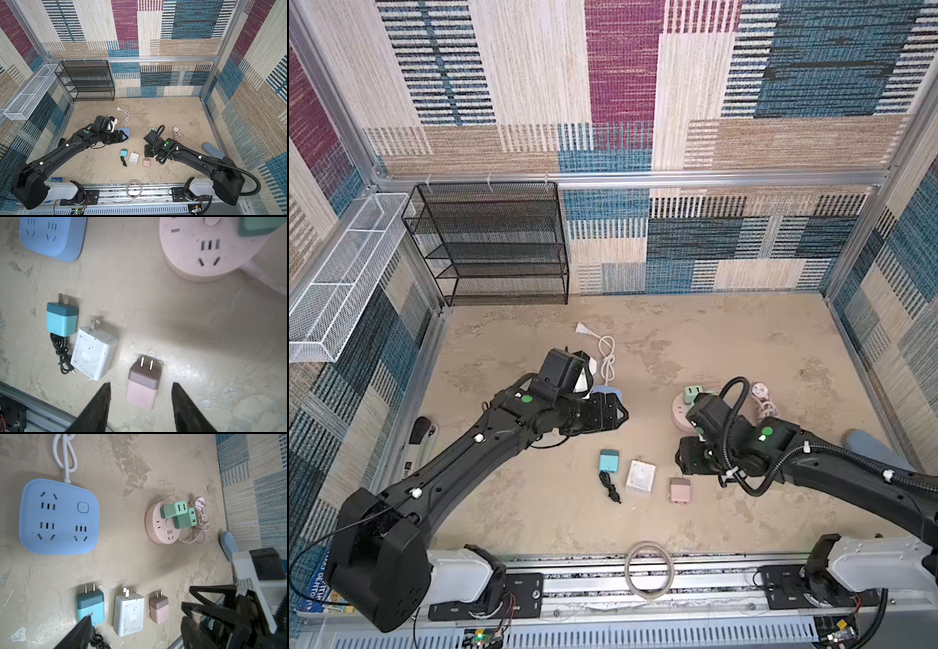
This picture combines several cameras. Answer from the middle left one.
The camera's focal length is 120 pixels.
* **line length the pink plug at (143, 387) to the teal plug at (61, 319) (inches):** 6.0
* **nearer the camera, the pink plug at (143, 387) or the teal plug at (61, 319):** pink plug
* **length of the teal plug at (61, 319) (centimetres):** 6.8
